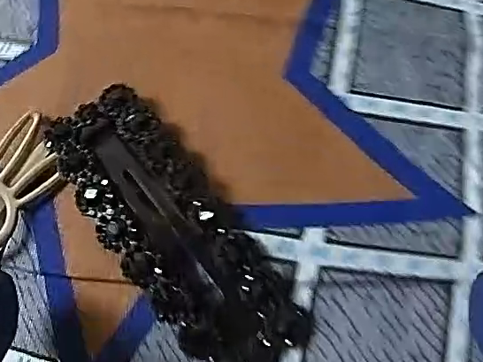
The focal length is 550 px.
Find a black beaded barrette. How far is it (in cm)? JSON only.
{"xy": [210, 282], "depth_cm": 12.1}
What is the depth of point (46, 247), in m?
0.129
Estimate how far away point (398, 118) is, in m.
0.143
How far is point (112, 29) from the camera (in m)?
0.158
